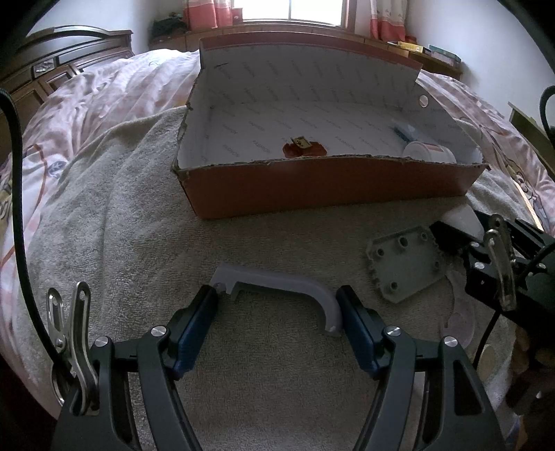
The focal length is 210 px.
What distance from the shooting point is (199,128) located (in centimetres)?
15.8

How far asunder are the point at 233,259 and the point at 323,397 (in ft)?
0.322

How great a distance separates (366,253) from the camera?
0.128 m

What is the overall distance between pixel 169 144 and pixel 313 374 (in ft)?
0.739

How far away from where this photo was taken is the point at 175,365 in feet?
0.191

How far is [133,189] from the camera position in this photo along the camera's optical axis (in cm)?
15.2

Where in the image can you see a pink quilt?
(104, 90)

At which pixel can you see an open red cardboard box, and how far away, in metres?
(330,187), 0.124 metres

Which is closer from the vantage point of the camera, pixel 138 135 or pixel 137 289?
pixel 137 289

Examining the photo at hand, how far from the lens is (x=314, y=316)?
0.369 ft

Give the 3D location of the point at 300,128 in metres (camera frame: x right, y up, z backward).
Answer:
(0.023, 0.103, -0.192)

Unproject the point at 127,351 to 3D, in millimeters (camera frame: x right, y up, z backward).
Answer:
(-59, -46, -59)

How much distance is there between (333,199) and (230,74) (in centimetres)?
17.6

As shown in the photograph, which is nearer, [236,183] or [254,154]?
[236,183]

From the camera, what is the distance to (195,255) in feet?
0.418

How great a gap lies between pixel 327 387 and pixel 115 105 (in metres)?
0.483

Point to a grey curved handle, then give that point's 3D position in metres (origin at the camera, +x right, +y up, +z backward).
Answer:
(278, 284), at (0.000, -0.026, -0.105)

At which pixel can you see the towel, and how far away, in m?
[243, 250], 0.131 m

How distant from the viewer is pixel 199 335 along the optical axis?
83mm

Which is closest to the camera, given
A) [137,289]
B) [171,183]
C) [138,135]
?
[137,289]

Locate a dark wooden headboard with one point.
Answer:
(52, 66)

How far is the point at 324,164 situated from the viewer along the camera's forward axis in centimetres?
10.5

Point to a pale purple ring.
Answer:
(461, 319)
